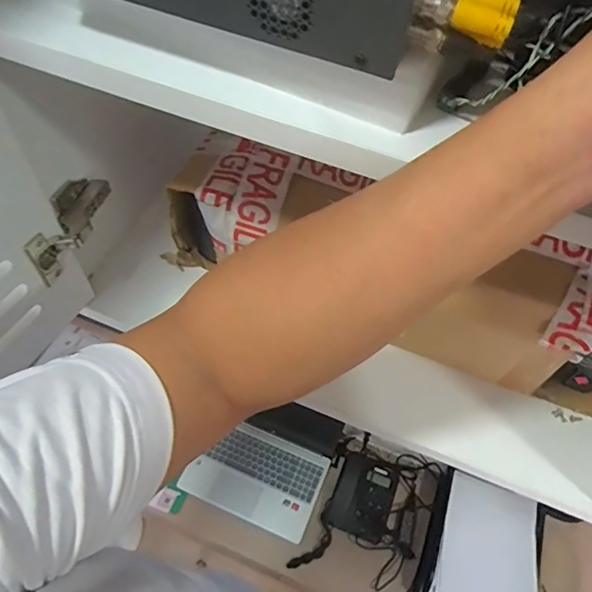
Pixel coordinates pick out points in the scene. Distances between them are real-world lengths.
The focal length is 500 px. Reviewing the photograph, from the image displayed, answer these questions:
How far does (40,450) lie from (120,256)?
416mm

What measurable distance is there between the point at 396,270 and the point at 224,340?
0.109m

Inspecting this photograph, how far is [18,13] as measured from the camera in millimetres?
343

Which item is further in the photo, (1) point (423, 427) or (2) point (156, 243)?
(2) point (156, 243)

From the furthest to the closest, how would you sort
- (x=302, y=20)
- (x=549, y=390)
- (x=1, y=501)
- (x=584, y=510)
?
(x=549, y=390) > (x=584, y=510) > (x=302, y=20) > (x=1, y=501)

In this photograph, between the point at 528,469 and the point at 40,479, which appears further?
the point at 528,469

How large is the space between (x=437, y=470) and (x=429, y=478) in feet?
0.100

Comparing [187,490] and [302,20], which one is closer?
[302,20]

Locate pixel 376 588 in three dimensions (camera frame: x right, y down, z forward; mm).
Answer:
(201, 729, 1257)

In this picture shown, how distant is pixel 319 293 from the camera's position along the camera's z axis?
0.854 feet

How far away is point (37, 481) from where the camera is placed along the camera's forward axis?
216 mm

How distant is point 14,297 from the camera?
0.463 m

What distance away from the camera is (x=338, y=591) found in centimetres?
126.0

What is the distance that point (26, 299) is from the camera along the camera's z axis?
1.567 ft

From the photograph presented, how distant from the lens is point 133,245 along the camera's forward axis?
0.609m

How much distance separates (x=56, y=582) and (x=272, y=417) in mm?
1252

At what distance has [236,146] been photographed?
1.711 ft

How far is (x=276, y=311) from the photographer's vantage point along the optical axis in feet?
0.897

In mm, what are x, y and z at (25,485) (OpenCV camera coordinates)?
(-114, 80, 213)

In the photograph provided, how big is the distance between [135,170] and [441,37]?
14.88 inches

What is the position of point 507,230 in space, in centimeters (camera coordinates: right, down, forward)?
(9.5, -2.9, 22.8)

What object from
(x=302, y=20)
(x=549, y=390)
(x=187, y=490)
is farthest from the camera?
(x=187, y=490)

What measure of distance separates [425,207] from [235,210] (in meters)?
0.299
